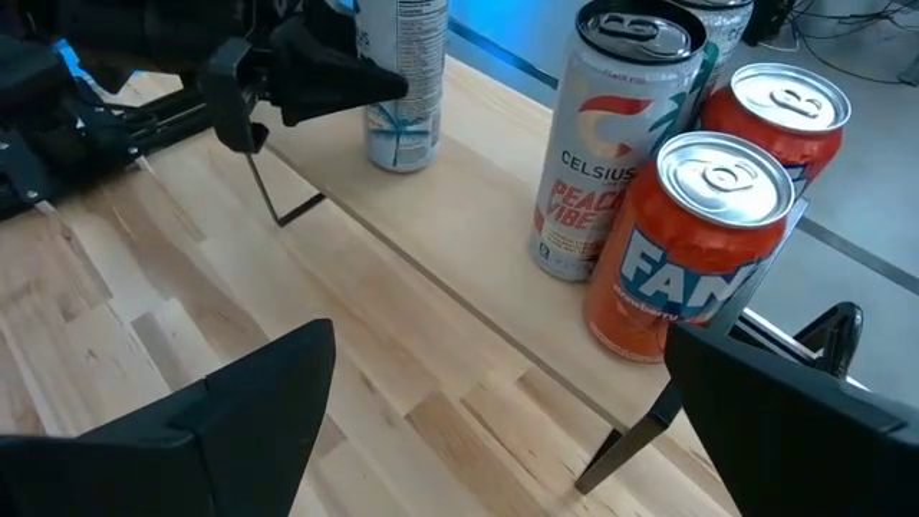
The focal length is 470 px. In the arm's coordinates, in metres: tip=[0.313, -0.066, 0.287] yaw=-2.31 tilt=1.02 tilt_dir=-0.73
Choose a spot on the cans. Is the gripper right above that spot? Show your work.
Cans: pixel (687, 246)
Going straight down, the gripper lands: below the picture
Gap right in the picture ≈ 0.075 m
Gap up in the picture ≈ 0.064 m
Picture right, in the arm's axes = (cos(yaw), sin(yaw)) = (cos(-2.31), sin(-2.31)) = (-0.674, -0.739)
Picture up, in the arm's axes = (-sin(yaw), cos(yaw)) = (0.739, -0.674)
Move = gap right · picture right + gap up · picture up = 0.075 · (-0.674, -0.739) + 0.064 · (0.739, -0.674) = (-0.003, -0.099) m
New position = tip + move = (0.313, -0.066) + (-0.003, -0.099) = (0.310, -0.165) m
Length of the move = √((-0.003)² + (-0.099)²) = 0.099 m
Lined up (within 0.02 m)? 0.099 ≥ 0.02, so no
